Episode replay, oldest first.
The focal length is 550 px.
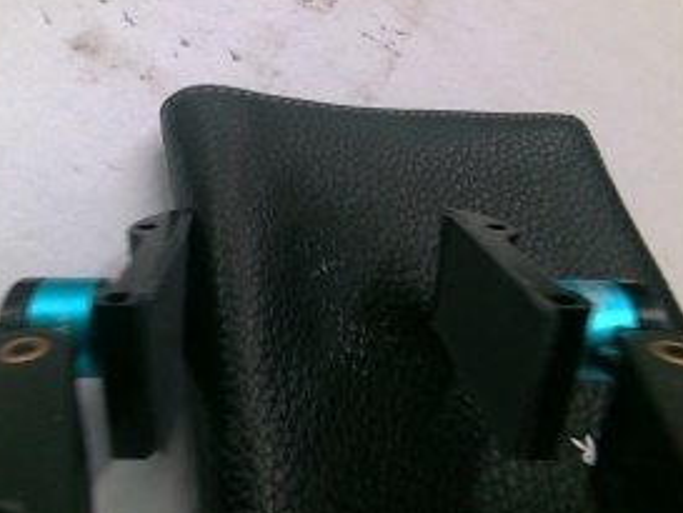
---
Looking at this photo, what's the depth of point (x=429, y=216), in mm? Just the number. 114
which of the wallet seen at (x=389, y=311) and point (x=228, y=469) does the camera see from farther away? wallet seen at (x=389, y=311)
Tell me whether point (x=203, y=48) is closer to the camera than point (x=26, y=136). No.
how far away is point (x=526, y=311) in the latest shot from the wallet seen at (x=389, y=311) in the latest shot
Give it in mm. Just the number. 29
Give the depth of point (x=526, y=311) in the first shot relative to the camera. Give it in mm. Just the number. 76
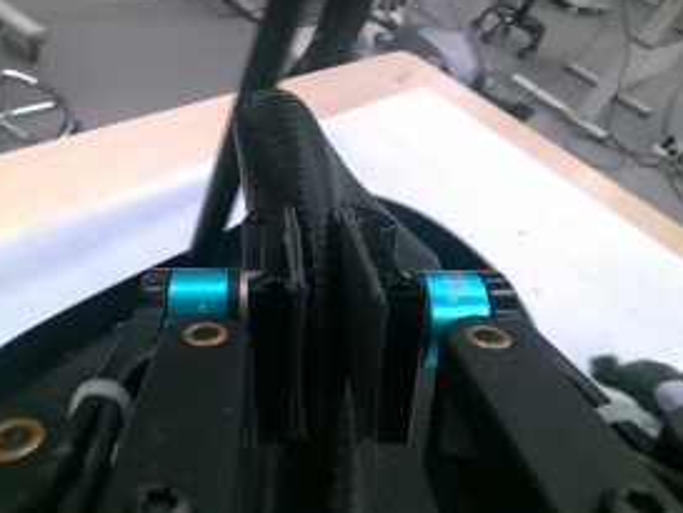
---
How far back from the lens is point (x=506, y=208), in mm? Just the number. 436
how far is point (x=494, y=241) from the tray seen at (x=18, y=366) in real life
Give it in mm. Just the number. 312
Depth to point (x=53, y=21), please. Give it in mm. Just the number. 1570
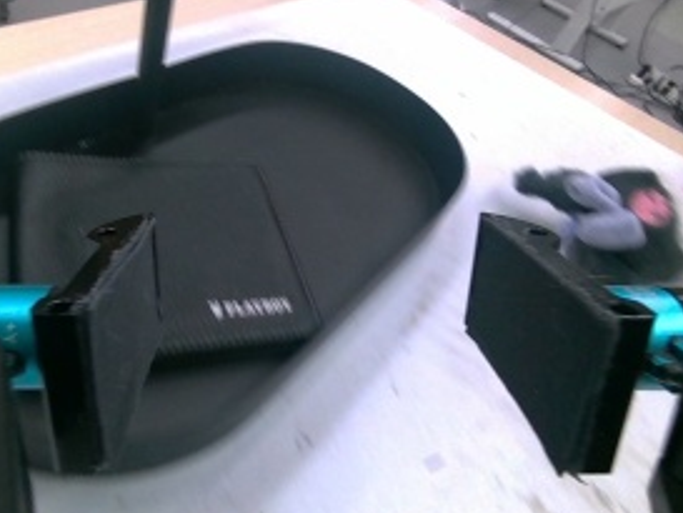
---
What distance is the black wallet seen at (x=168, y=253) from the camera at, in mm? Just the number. 208
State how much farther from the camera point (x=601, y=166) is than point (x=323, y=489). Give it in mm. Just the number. 251
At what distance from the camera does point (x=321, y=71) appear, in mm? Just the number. 344
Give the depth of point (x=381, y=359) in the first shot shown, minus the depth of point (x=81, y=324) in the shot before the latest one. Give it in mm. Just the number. -102
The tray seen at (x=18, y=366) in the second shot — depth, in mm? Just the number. 180
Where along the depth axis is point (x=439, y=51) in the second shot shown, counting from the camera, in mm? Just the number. 1874
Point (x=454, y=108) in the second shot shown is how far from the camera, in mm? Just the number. 536
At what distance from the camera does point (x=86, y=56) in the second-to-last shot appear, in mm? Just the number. 1511
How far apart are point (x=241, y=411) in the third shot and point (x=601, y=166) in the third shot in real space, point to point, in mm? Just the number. 366
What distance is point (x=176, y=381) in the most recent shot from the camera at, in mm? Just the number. 189
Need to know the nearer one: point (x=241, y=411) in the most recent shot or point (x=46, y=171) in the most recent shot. point (x=241, y=411) in the most recent shot
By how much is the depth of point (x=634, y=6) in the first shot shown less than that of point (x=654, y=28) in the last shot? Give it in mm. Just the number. 2923
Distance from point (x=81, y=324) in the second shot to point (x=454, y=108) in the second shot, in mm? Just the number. 430
